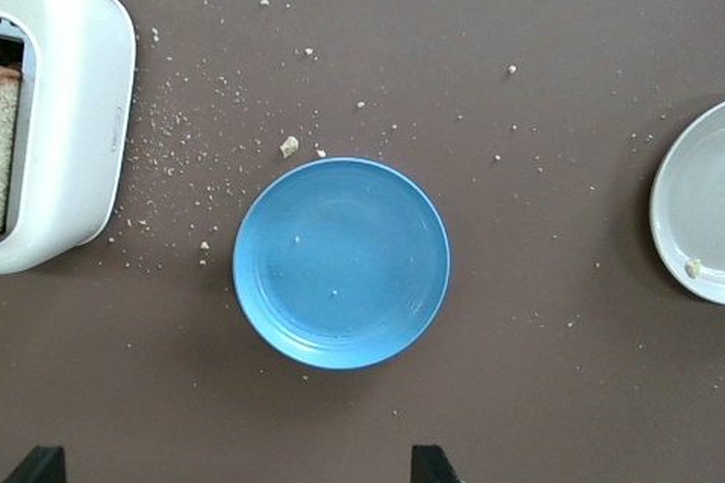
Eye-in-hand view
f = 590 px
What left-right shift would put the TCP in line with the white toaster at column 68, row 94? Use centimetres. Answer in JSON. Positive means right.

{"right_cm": -13}

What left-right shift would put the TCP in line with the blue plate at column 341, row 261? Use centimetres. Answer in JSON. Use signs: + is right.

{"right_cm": 7}

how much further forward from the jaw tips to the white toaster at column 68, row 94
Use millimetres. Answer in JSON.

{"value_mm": 232}

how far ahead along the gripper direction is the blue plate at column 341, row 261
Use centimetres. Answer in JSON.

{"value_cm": 39}

